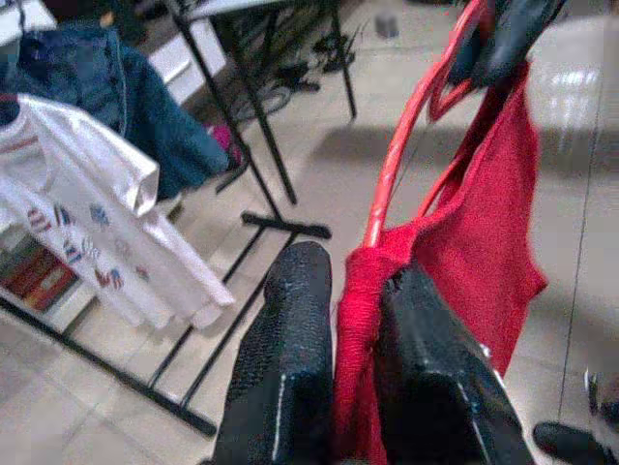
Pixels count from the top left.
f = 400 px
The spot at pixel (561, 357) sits 0.870 meters from the camera.
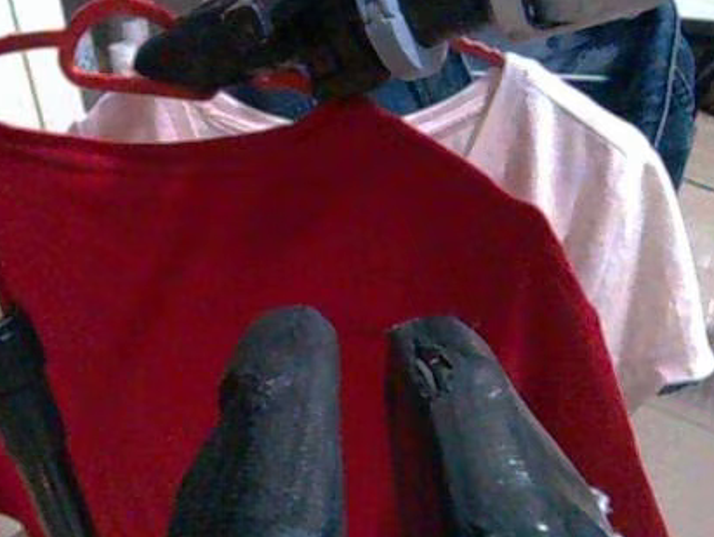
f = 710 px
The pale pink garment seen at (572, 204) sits 0.420 meters from the camera.
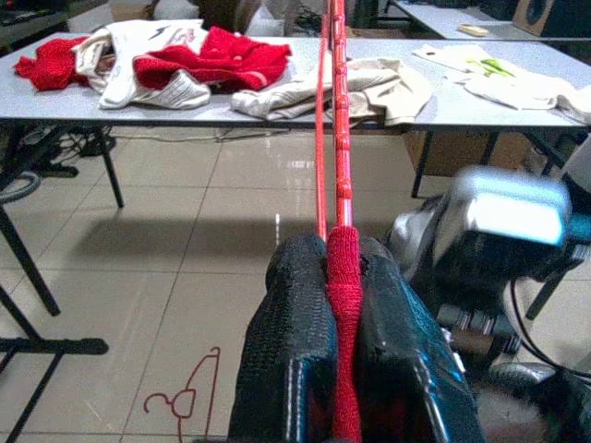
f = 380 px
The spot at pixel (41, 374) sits 1.031 meters from the camera.
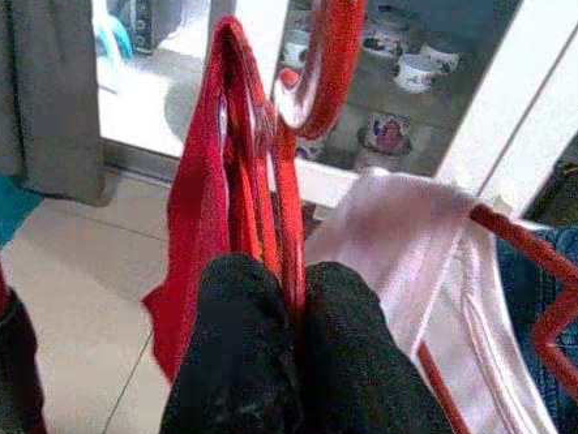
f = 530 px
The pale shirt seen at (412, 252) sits 0.217 meters from the camera.
